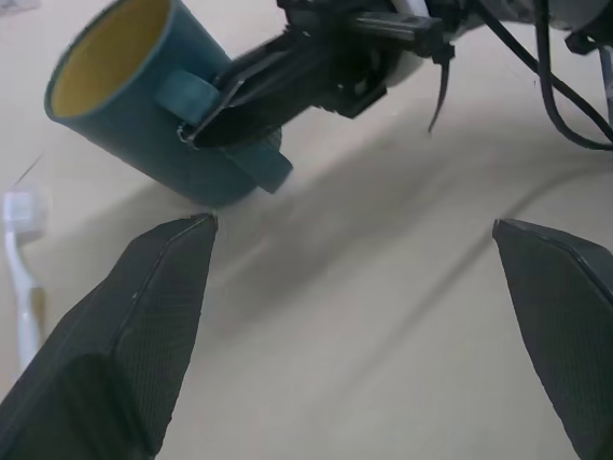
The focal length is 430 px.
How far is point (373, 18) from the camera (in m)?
0.179
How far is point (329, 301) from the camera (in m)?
0.234
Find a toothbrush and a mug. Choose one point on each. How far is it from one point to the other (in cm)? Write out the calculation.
Toothbrush: at (22, 266), depth ≈ 26.0 cm
Mug: at (145, 94), depth ≈ 17.6 cm
Offset in the image plane ≈ 14.2 cm
Depth offset = 26.0 − 17.6 = 8.4 cm
Total distance = √(offset in the image plane² + depth offset²) = √(14.2² + 8.4²) = 16.5 cm
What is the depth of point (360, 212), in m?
0.267
